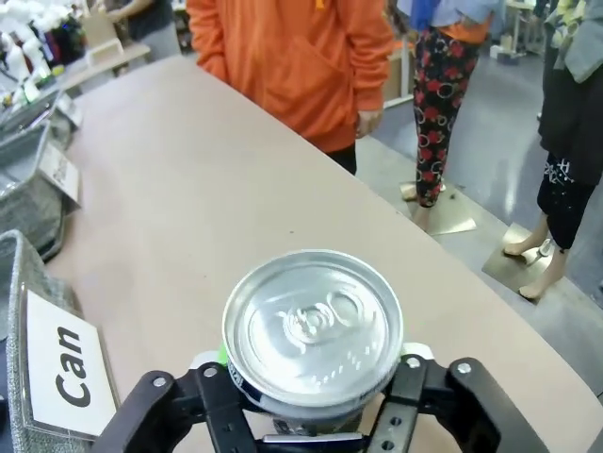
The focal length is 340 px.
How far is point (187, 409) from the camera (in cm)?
9.2
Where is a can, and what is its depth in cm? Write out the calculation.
Position in the image: (313, 330)
Endpoints: (223, 337), (402, 337)
Size in pixels = 402 − 223 = 179 px
True size ≈ 5.4 cm
Distance = focal length × true size / size in pixels = 340 × 5.4 / 179 = 10.3 cm
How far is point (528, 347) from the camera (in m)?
0.203
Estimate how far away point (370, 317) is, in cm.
10.2
